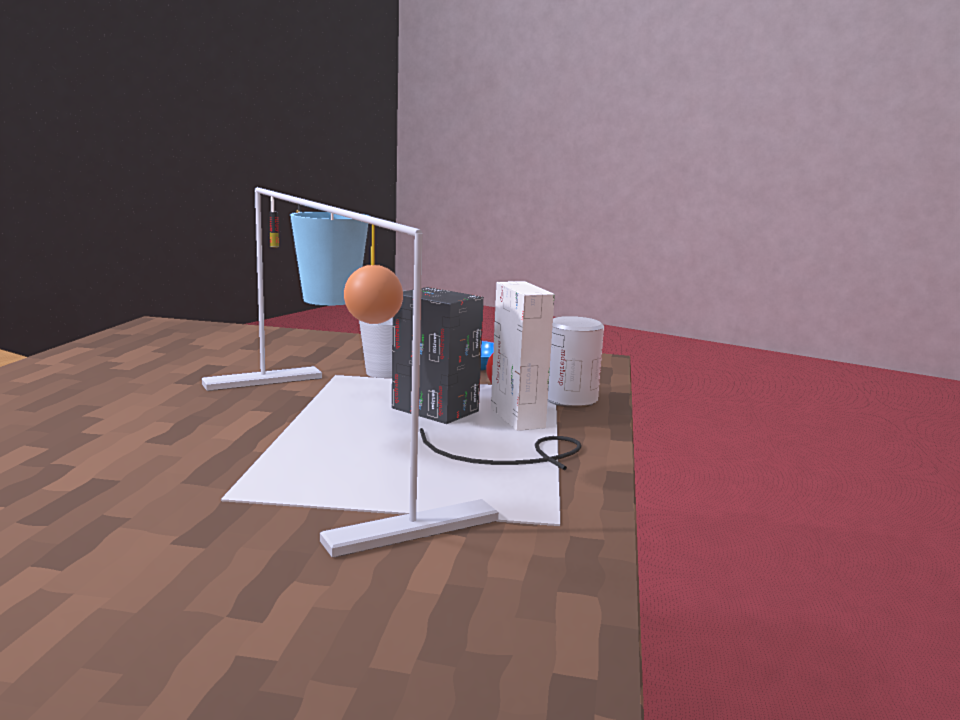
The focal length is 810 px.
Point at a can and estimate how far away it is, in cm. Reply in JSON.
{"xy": [575, 361], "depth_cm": 105.1}
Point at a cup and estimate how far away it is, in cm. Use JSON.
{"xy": [327, 254], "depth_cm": 83.6}
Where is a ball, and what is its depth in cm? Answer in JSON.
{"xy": [373, 294], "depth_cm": 71.8}
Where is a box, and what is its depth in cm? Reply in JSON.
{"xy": [439, 354], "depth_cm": 97.3}
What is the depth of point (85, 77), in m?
3.305
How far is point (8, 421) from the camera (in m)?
0.943
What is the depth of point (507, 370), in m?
0.992
